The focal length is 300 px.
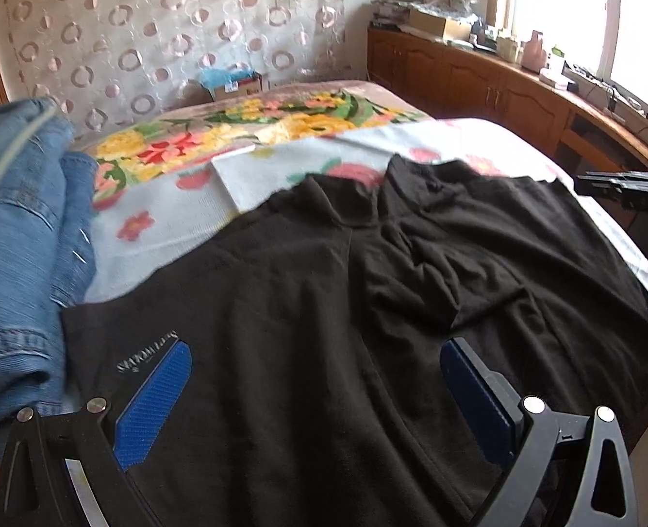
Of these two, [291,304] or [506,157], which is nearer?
[291,304]

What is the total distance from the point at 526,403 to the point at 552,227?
0.21m

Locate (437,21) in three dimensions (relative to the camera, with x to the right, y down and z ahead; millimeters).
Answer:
(647, -1342, 1171)

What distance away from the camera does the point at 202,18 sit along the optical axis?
117.6 centimetres

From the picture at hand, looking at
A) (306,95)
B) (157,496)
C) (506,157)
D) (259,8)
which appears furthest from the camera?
(259,8)

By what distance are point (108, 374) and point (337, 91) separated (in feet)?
4.40

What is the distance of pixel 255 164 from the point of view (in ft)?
0.82

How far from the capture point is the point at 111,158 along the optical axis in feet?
2.55

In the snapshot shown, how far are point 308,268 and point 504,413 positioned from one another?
0.13 meters

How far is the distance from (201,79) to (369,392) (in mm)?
1912

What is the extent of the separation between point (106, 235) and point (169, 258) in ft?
0.26

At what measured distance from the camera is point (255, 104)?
106.5 centimetres

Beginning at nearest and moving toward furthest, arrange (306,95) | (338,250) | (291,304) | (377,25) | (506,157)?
(291,304) → (338,250) → (506,157) → (306,95) → (377,25)

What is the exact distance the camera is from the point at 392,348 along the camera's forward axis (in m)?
0.14

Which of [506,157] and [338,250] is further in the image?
[506,157]

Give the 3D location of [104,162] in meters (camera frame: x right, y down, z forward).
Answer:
(-0.731, -0.337, 0.761)

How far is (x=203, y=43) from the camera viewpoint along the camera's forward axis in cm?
129.7

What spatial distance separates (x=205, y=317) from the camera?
0.15 metres

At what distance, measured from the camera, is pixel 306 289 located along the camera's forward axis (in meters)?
0.16

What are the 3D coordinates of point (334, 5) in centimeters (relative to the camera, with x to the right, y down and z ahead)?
(8.5, -164.2, 138.6)

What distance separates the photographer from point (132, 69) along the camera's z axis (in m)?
1.19

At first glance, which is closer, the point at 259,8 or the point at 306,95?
the point at 306,95

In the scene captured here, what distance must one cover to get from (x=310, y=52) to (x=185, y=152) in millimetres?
1338
